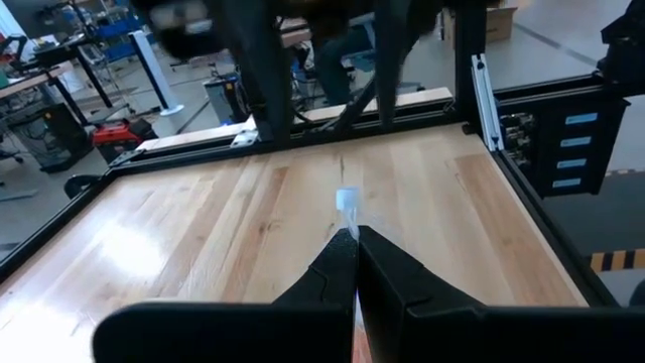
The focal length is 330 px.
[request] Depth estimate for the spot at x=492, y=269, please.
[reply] 0.319 m
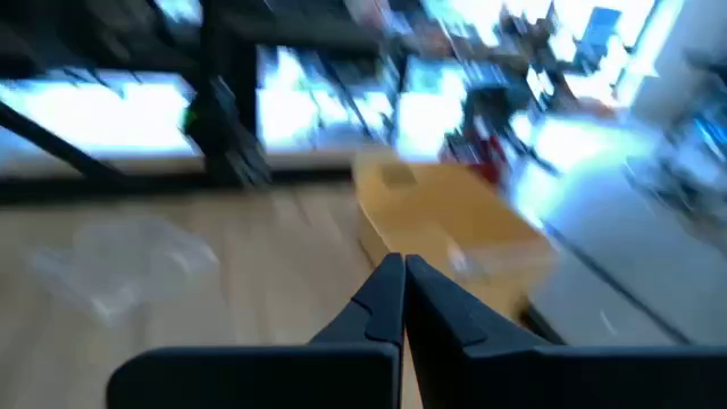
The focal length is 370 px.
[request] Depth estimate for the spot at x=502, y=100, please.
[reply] 2.827 m
